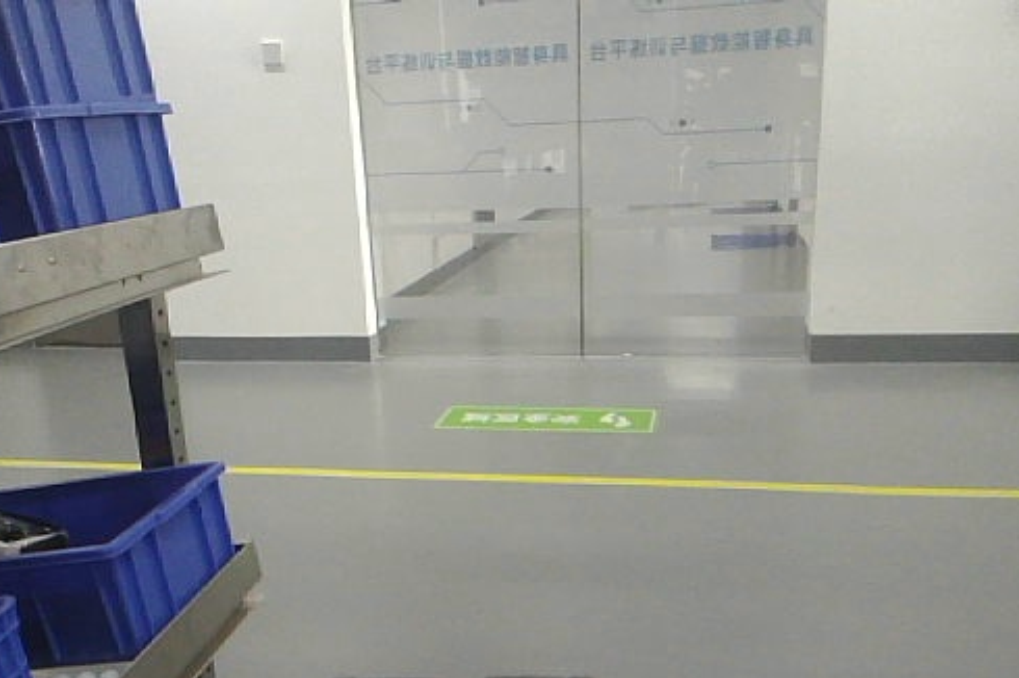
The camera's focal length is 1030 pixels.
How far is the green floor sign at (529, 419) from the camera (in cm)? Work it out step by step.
Physical size ≈ 71.6 cm
Endpoints: (441, 418), (656, 421)
Size in pixels = sqrt((656 - 441)^2 + (421 - 418)^2) = 215 px
Distance from the camera = focal length * physical size / size in pixels = 1030 * 71.6 / 215 = 343.0 cm
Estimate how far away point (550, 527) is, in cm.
255.4
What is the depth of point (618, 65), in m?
3.803
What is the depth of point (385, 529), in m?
2.603
